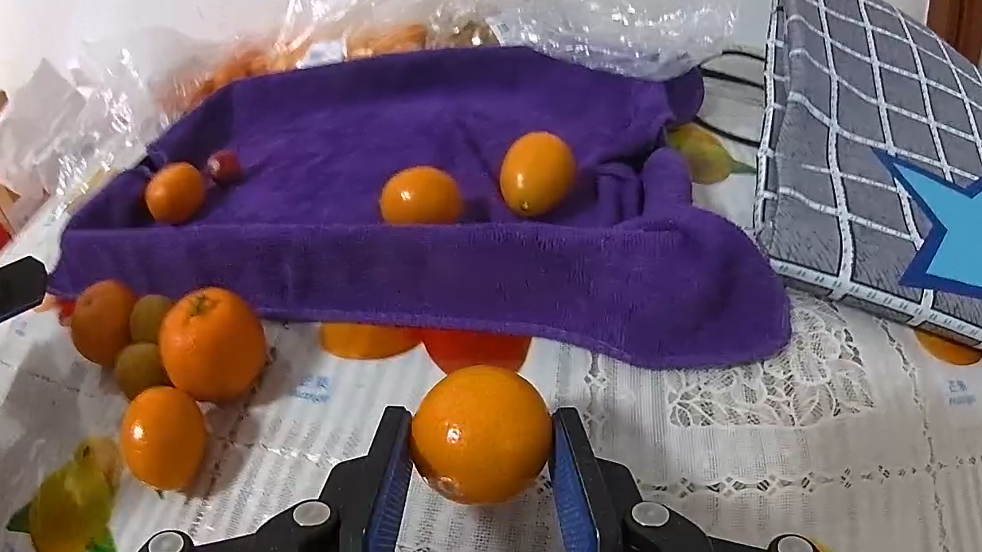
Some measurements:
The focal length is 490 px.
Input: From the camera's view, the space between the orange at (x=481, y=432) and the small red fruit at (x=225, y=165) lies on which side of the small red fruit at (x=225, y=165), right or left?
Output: right
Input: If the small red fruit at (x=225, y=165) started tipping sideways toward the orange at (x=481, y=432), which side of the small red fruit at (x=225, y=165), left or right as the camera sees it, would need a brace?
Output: right
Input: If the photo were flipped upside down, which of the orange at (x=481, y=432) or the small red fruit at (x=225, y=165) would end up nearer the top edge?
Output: the orange
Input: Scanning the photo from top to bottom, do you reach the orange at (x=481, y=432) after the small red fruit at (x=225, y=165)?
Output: yes
